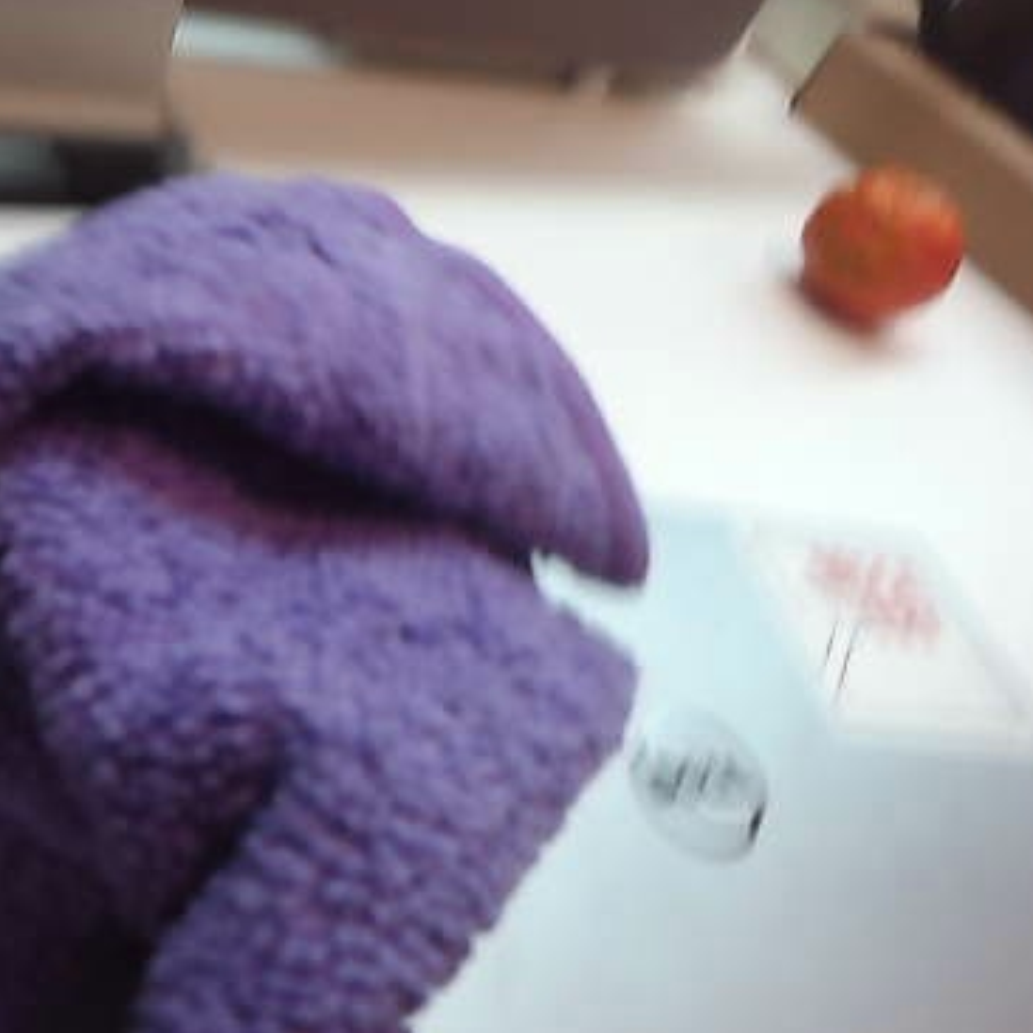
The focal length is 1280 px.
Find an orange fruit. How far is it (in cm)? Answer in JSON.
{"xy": [879, 246], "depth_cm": 67.0}
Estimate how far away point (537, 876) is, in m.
0.324
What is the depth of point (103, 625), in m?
0.087
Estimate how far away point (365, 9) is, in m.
0.680
